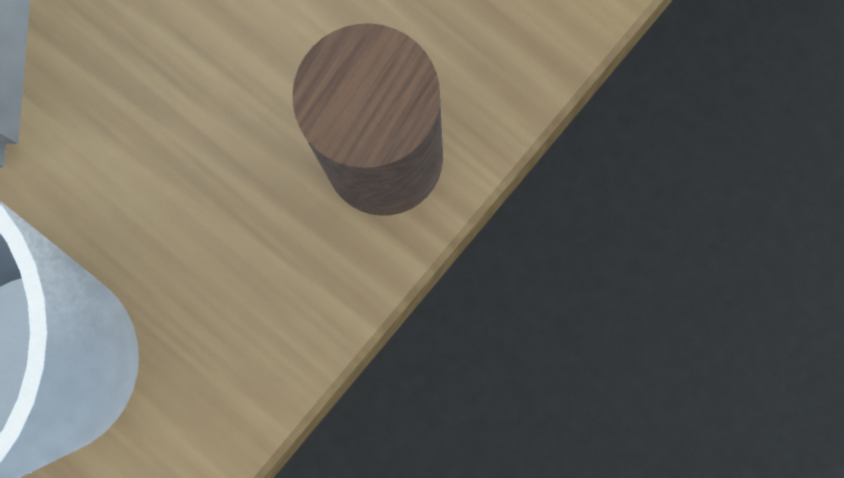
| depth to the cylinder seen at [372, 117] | 26.5 cm |
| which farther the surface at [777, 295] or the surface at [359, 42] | The surface at [777, 295] |
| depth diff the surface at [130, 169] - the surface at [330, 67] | 6.7 cm |
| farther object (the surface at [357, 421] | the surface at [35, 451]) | The surface at [357, 421] |
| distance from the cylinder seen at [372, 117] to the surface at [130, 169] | 9.8 cm |
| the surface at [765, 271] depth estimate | 112.5 cm |
